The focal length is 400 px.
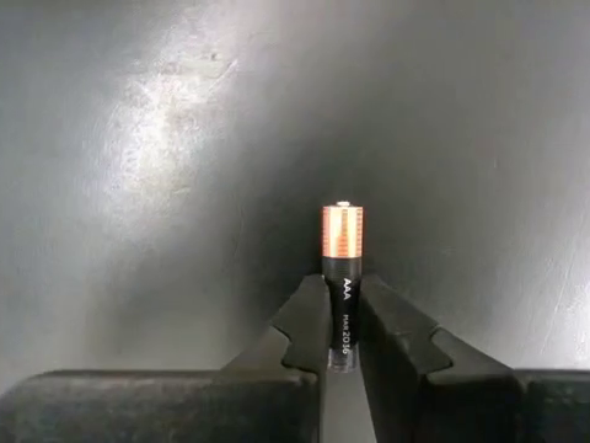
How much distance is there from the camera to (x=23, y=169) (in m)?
0.100

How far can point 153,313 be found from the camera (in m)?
0.105

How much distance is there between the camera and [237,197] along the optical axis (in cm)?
10.3

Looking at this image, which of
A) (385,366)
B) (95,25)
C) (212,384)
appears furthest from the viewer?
(95,25)

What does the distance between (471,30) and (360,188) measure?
49mm

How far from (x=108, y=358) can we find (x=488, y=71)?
0.410 feet

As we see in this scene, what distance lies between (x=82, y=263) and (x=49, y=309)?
0.050 feet

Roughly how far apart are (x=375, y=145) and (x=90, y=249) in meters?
0.078

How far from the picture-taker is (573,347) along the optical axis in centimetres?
11.1

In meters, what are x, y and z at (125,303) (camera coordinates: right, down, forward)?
(-0.044, 0.021, 0.104)

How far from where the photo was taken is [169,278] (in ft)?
0.341

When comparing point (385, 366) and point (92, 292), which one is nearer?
point (385, 366)

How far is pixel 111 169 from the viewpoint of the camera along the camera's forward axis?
0.101 m

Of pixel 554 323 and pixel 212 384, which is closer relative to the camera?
pixel 212 384

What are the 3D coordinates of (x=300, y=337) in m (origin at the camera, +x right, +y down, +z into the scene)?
(0.001, 0.020, 0.069)

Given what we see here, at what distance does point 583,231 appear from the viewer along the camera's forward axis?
0.108m

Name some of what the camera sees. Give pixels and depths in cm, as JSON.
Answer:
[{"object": "dark AAA battery", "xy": [343, 266], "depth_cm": 9.8}]

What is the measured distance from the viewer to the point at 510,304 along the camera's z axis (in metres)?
0.109
